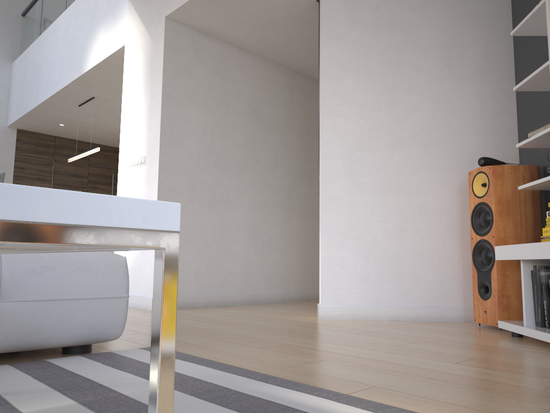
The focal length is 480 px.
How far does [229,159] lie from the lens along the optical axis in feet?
14.8

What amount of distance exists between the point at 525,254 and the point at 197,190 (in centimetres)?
270

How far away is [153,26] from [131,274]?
2.22 m

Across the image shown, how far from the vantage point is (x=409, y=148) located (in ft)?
11.4

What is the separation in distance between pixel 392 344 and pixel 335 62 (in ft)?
7.08

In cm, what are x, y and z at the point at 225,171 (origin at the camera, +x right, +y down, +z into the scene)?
(-46, -33, 447)

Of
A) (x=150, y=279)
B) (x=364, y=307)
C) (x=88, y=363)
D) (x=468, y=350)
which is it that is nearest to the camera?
(x=88, y=363)

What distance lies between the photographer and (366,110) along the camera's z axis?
3.52 m

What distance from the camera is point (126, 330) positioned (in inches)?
105

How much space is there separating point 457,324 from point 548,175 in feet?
3.70

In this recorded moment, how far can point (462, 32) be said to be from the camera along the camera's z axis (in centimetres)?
358

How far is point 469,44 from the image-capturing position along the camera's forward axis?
3.56m

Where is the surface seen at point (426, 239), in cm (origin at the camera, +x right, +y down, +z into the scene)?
(108, 24, 339)

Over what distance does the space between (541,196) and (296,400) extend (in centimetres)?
258

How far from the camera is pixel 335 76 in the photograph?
11.7ft

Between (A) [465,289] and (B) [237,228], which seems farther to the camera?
(B) [237,228]

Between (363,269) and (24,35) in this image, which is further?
(24,35)

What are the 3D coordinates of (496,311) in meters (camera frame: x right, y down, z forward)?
(1.33, 0.63, 2.87)

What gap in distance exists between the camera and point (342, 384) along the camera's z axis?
152 cm

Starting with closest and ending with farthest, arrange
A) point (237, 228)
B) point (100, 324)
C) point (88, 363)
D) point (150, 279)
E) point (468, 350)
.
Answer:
point (88, 363) → point (100, 324) → point (468, 350) → point (150, 279) → point (237, 228)

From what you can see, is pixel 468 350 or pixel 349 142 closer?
pixel 468 350

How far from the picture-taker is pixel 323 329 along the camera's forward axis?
2806 millimetres

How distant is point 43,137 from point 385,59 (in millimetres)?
6434
